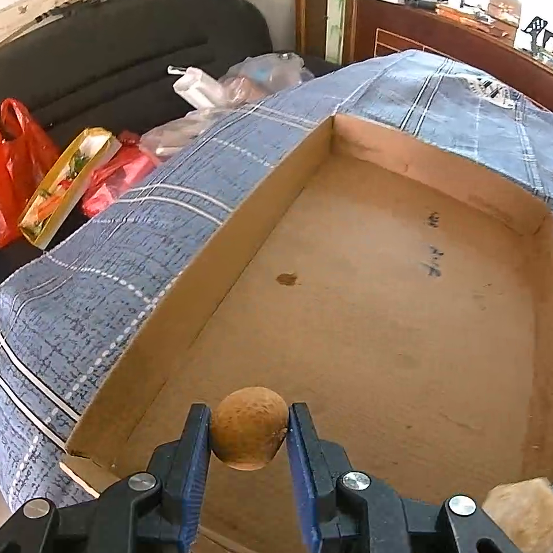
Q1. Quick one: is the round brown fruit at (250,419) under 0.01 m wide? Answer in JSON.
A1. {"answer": false}

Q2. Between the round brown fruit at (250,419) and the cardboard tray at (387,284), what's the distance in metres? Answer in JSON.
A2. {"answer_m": 0.131}

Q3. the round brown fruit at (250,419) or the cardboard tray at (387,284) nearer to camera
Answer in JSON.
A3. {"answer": "round brown fruit"}

